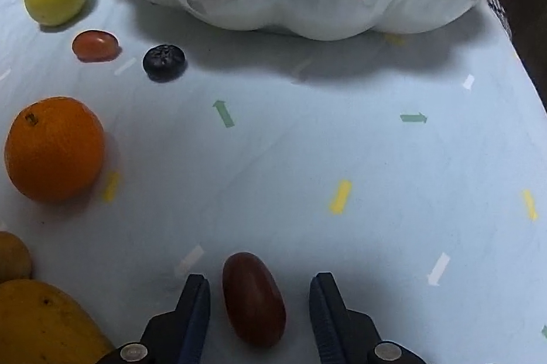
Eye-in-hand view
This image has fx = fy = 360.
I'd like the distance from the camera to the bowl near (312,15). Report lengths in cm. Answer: 14 cm
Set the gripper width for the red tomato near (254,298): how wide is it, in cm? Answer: 2 cm
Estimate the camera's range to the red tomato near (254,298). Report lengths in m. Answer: 0.11 m
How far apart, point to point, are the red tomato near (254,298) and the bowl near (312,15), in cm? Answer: 11 cm
